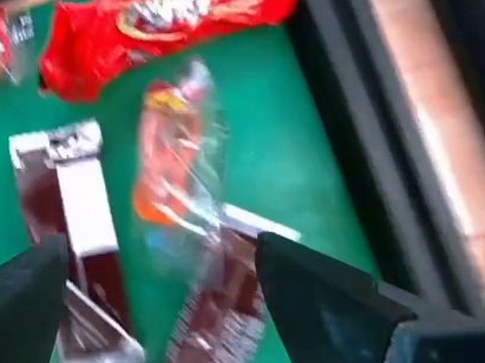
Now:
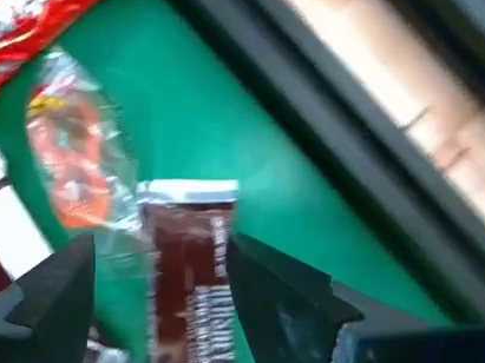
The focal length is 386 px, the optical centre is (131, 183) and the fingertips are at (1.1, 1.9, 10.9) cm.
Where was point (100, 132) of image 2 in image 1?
[199, 145]
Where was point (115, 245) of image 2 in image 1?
[179, 248]
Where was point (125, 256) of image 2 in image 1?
[186, 259]
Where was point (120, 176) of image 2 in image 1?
[208, 190]
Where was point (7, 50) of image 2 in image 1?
[150, 43]
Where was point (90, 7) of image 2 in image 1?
[232, 34]
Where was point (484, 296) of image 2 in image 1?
out of view
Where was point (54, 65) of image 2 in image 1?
[188, 72]
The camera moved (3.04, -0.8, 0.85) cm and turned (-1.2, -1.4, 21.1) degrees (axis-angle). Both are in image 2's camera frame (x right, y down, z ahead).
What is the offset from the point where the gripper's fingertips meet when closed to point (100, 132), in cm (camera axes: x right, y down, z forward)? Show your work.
In image 1: (199, 145)
Lens distortion: small
Corrected for the turn = (199, 145) rotated by (1.2, 1.4, -21.1) degrees = (189, 113)
Disparity in x = 189 − 100 = 89 px
Pixels from centre = 189 − 131 = 58 px
Depth = (focal length × move right − pixels from centre × move ahead) / disparity = (386 × 3.04 − 58 × 0.85) / 89 = (1173.44 − 49.3) / 89 = 1124.14 / 89 = 12.6 cm
Right of the camera = (x − centre x) × depth / focal length = (100 − 131) × 12.6 / 386 = -1.0 cm
Down from the camera = (y − centre y) × depth / focal length = (132 − 183) × 12.6 / 386 = -1.7 cm
Offset = (right, down, depth) − fingertips = (-1.0, -1.7, 12.6) − (1.1, 1.9, 10.9) = (-2.1, -3.6, 1.7) cm
If I closed now, would that point be between the fingertips? no
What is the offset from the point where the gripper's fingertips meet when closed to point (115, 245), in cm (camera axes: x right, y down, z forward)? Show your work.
In image 1: (179, 248)
Lens distortion: small
Corrected for the turn = (179, 248) rotated by (1.2, 1.4, -21.1) degrees = (207, 217)
Disparity in x = 207 − 115 = 92 px
Pixels from centre = 207 − 131 = 76 px
Depth = (focal length × move right − pixels from centre × move ahead) / disparity = (386 × 3.04 − 76 × 0.85) / 92 = (1173.44 − 64.6) / 92 = 1108.84 / 92 = 12.1 cm
Right of the camera = (x − centre x) × depth / focal length = (115 − 131) × 12.1 / 386 = -0.5 cm
Down from the camera = (y − centre y) × depth / focal length = (245 − 183) × 12.1 / 386 = 1.9 cm
Offset = (right, down, depth) − fingertips = (-0.5, 1.9, 12.1) − (1.1, 1.9, 10.9) = (-1.6, 0.0, 1.2) cm
If I closed now, would that point be between the fingertips? maybe
